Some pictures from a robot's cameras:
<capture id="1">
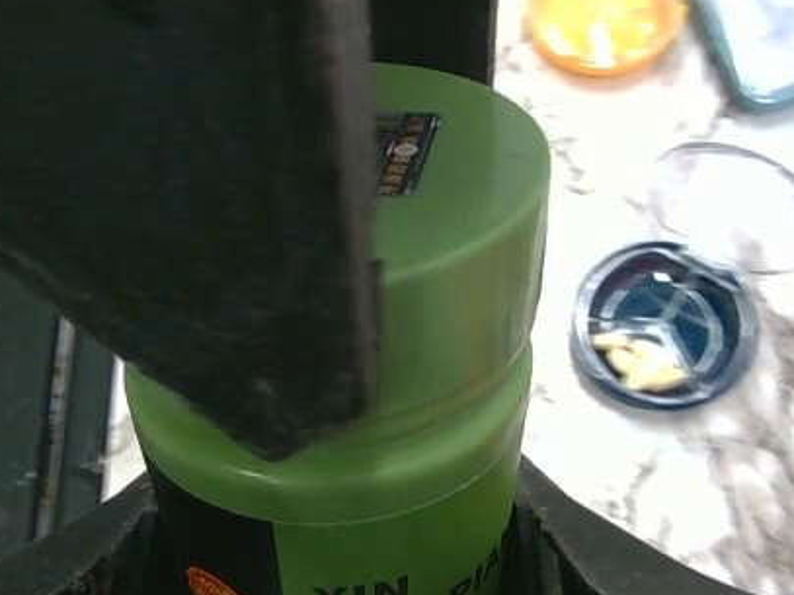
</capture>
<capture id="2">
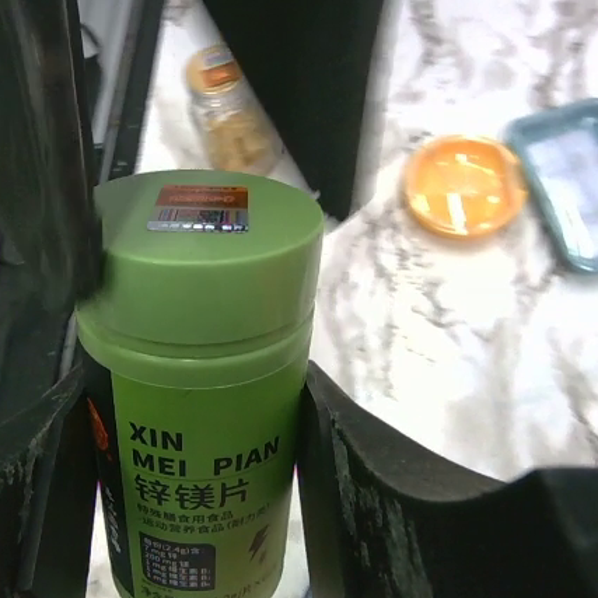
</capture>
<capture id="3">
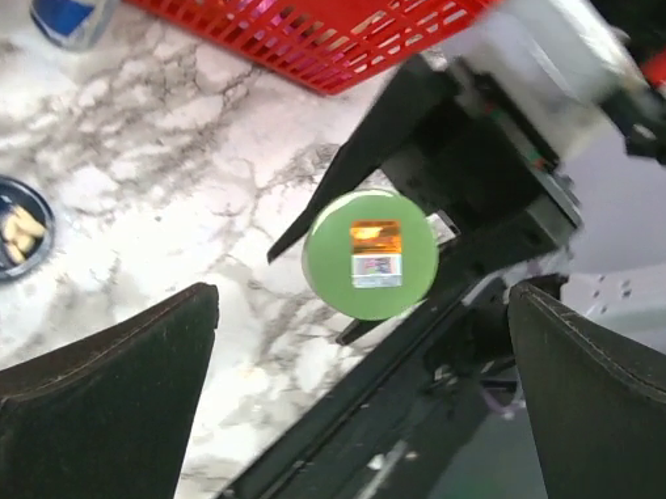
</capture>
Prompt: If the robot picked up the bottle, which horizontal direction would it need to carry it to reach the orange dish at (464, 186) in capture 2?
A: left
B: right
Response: B

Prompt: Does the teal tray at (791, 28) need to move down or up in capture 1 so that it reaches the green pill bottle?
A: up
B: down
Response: B

